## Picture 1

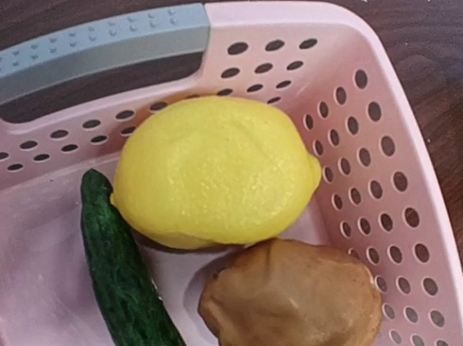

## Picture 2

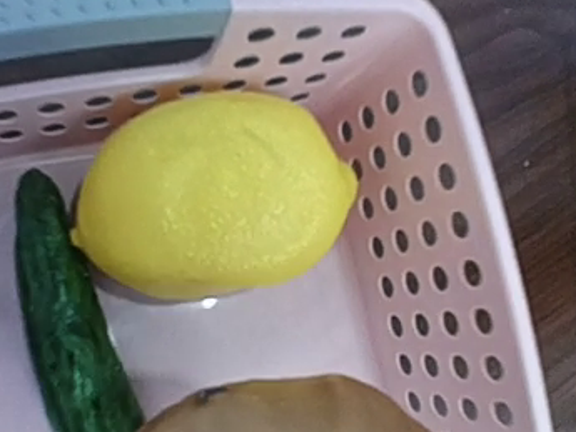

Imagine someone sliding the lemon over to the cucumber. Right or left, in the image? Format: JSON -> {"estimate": "left"}
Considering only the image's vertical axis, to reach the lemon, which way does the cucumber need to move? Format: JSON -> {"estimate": "up"}
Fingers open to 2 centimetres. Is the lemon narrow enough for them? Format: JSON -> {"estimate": false}
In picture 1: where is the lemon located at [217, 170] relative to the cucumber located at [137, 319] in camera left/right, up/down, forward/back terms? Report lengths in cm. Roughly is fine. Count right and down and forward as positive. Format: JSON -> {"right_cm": 4, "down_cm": -6, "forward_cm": -1}
